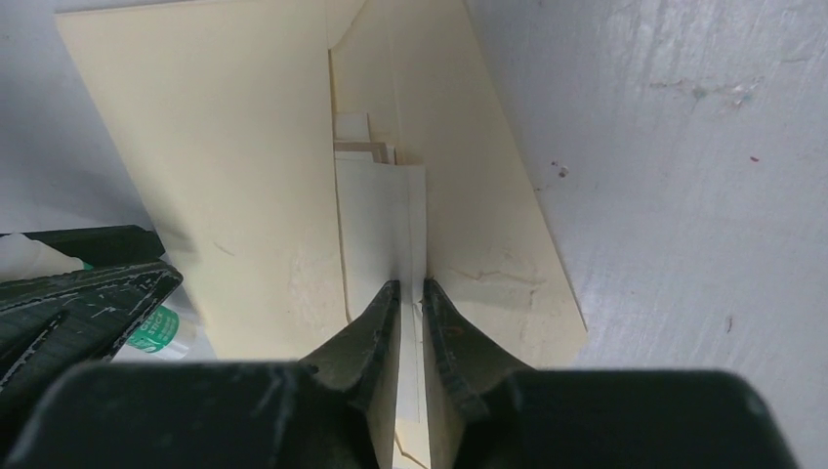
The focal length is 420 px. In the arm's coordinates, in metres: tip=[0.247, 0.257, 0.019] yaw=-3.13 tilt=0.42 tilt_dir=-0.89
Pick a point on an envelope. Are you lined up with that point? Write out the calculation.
Envelope: pixel (225, 166)
Spot straight below the gripper: (413, 282)
Error right in the image: about -0.069 m
Error up in the image: about 0.039 m
Image right, in the arm's axes = (cos(yaw), sin(yaw)) = (cos(-3.13), sin(-3.13)) = (-1.000, -0.012)
Image up, in the arm's axes = (-sin(yaw), cos(yaw)) = (0.012, -1.000)
Move = error right * image right + error up * image up = -0.069 * (-1.000, -0.012) + 0.039 * (0.012, -1.000) = (0.069, -0.038) m
Goal = tip + move = (0.247, 0.257) + (0.069, -0.038) = (0.316, 0.219) m
Distance to move = sqrt(0.069^2 + (-0.038)^2) = 0.079 m
Lined up (within 0.02 m)? 0.079 >= 0.02, so no
